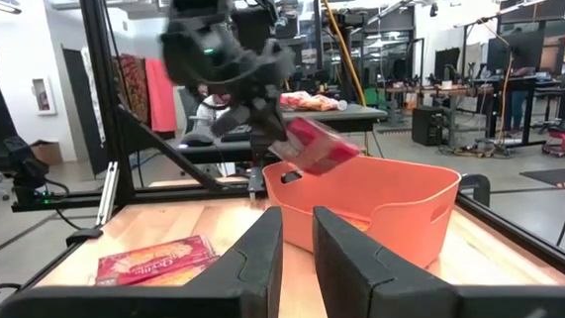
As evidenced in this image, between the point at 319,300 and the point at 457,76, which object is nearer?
the point at 319,300

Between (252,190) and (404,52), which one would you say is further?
(404,52)

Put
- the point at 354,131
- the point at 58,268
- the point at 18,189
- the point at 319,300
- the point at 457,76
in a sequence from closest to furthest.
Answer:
the point at 319,300 < the point at 58,268 < the point at 18,189 < the point at 354,131 < the point at 457,76

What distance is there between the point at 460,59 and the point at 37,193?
5221mm

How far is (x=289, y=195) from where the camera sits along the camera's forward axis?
616 mm

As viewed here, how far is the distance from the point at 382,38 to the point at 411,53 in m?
0.53

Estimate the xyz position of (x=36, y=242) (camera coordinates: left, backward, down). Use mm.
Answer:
(1916, -2394, 646)

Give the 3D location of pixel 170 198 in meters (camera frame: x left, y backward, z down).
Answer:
(0.269, -0.760, 0.095)

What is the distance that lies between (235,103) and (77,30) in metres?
4.98

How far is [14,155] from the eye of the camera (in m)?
0.69

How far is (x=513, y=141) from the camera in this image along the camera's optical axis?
400.9 centimetres

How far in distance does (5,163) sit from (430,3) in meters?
6.01

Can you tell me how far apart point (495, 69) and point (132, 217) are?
15.641 ft

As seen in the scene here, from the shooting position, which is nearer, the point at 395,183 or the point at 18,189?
the point at 395,183

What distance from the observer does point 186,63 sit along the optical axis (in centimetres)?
38.5

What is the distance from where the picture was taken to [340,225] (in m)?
0.09

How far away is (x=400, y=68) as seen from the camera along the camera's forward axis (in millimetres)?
5351

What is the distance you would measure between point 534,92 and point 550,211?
7.503 ft

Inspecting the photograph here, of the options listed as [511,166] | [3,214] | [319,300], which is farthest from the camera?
[511,166]

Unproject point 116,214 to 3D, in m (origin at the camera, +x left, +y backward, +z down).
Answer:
(0.374, -0.704, 0.124)

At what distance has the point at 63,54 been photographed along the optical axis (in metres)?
3.82

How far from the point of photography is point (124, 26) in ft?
14.72

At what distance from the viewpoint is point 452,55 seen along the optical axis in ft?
15.41
